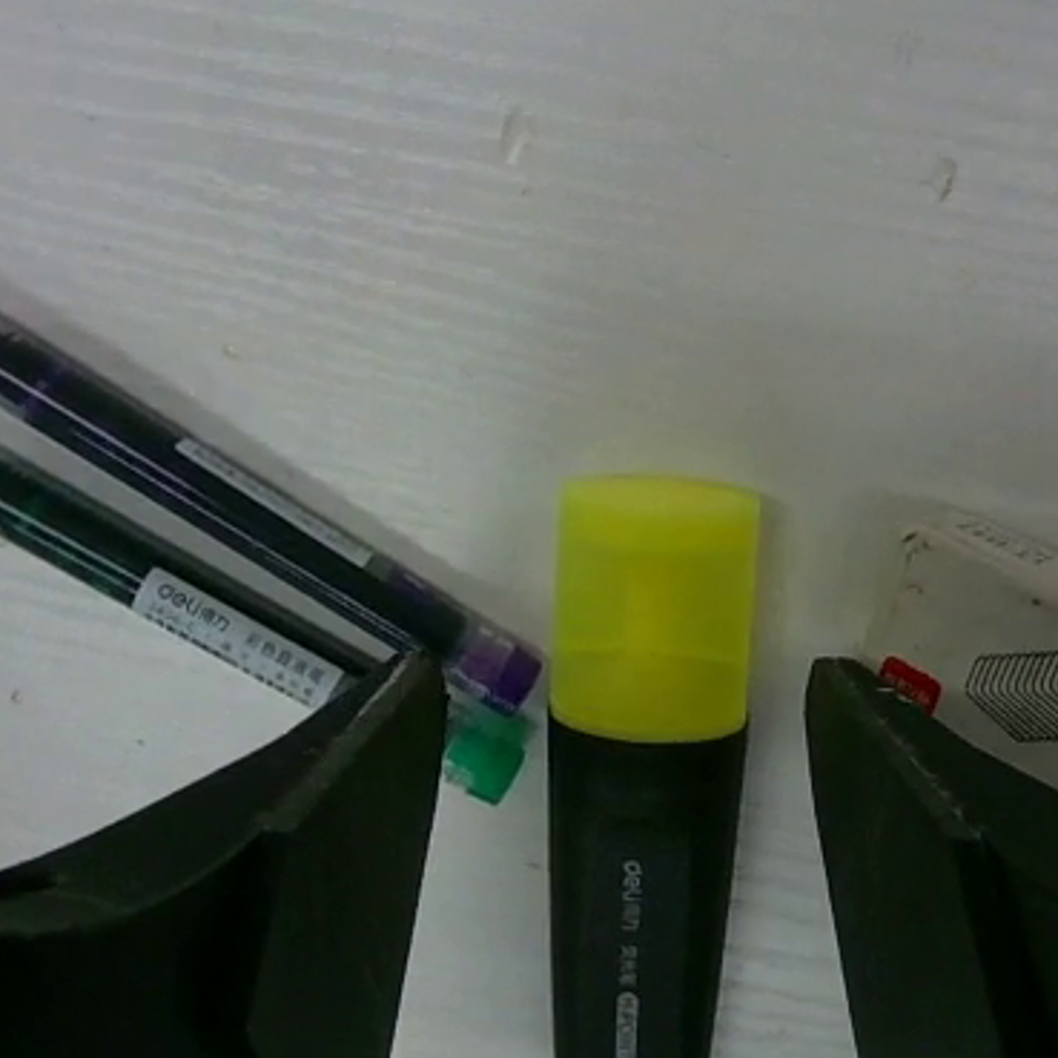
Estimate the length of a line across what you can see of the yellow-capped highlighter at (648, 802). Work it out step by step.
Physical size ~ 2.5 cm
Edges: (552, 797), (738, 808)
Size in the image = sqrt((738 - 552)**2 + (808 - 797)**2) = 186 px
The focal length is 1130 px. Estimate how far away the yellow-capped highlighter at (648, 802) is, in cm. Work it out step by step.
Distance = focal length * physical size / size in the image = 1130 * 2.5 / 186 = 15.2 cm
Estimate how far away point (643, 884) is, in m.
0.154
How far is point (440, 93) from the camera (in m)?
0.138
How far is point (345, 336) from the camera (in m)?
0.149
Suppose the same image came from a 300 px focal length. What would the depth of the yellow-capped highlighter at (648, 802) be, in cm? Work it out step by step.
Distance = focal length * physical size / size in the image = 300 * 2.5 / 186 = 4.0 cm
